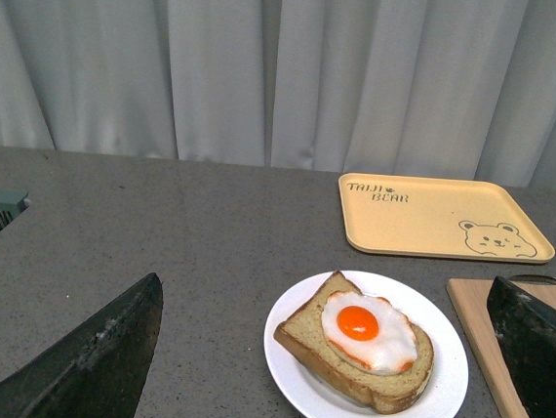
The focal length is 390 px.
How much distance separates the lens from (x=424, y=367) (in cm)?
35.2

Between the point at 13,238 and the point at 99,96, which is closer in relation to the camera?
the point at 13,238

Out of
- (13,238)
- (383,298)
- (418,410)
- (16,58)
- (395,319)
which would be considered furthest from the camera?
(16,58)

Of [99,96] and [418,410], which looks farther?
[99,96]

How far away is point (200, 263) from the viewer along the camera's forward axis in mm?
517

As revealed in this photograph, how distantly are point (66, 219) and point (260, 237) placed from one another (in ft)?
0.98

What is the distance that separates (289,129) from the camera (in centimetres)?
71.2

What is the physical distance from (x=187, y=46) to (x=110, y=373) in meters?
0.66

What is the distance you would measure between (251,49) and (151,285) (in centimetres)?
62.1

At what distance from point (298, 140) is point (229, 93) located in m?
0.15

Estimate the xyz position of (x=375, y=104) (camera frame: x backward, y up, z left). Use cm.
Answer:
(-66.0, 17.8, -16.5)

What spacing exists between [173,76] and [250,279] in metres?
0.40

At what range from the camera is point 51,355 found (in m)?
0.07

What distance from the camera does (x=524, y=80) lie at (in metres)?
0.65

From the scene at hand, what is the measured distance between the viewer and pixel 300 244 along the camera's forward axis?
1.846 ft

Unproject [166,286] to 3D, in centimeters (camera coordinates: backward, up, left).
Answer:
(-47.7, -9.5, 13.6)

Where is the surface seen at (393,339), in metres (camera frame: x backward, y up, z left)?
(-0.358, -0.121, -0.108)

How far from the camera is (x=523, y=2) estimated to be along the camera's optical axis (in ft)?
1.90

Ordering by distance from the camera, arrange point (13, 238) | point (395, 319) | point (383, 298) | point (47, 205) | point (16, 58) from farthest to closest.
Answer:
point (16, 58)
point (47, 205)
point (13, 238)
point (383, 298)
point (395, 319)

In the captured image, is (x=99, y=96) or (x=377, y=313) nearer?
(x=377, y=313)

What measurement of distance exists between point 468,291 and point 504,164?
1.214ft

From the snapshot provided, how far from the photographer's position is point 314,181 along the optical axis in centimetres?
72.9

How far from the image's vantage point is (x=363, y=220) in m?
0.61
